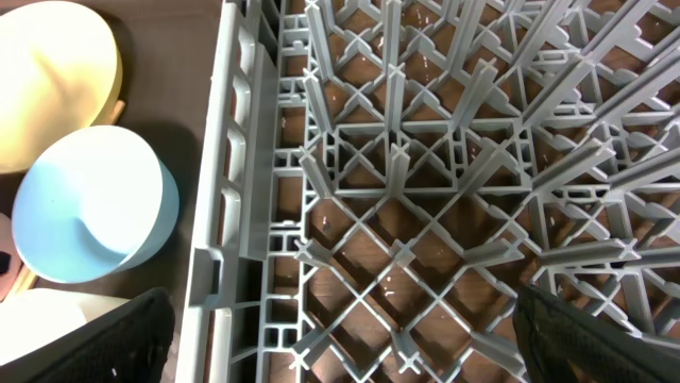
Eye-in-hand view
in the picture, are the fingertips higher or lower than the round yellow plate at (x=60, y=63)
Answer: In the picture, the fingertips appear lower than the round yellow plate at (x=60, y=63).
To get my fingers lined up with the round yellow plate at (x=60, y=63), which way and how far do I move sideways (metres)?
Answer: To line the gripper up with the round yellow plate, it needs to move 0.288 m left.
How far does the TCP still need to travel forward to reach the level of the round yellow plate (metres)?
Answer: Measured along the approach axis, the fingertips are short of the round yellow plate by 0.301 m.
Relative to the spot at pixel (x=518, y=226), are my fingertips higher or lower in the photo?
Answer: The fingertips are lower in the photo.
